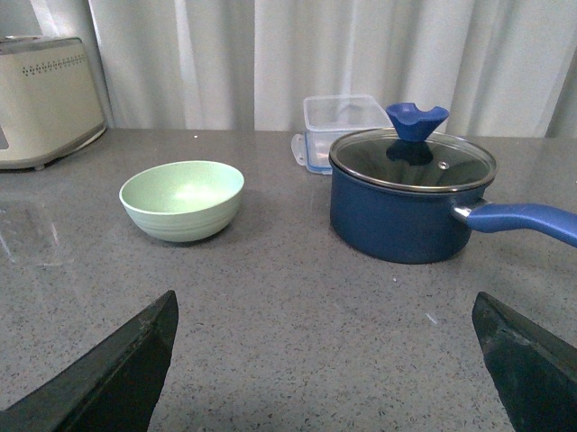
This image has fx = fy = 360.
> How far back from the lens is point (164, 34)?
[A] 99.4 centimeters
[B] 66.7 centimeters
[B]
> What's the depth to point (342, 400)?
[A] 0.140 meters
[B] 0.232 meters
[B]
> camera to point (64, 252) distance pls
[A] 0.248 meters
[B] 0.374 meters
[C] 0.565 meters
[B]
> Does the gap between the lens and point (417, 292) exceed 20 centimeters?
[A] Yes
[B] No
[A]
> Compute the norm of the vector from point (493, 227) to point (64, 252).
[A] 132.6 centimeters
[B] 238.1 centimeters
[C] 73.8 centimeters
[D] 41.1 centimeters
[D]
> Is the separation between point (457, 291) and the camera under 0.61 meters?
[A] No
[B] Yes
[B]
